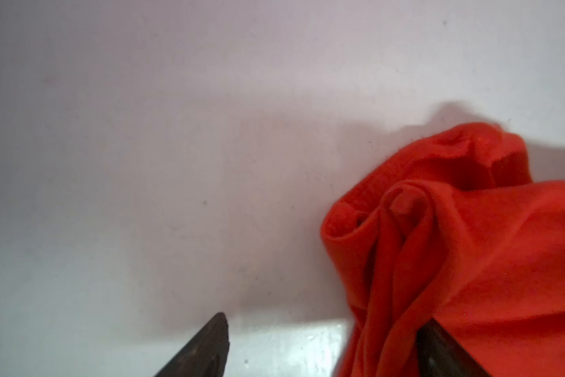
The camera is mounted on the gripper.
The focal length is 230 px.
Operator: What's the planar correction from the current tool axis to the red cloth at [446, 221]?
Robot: right by 4.6 centimetres, then up by 4.6 centimetres
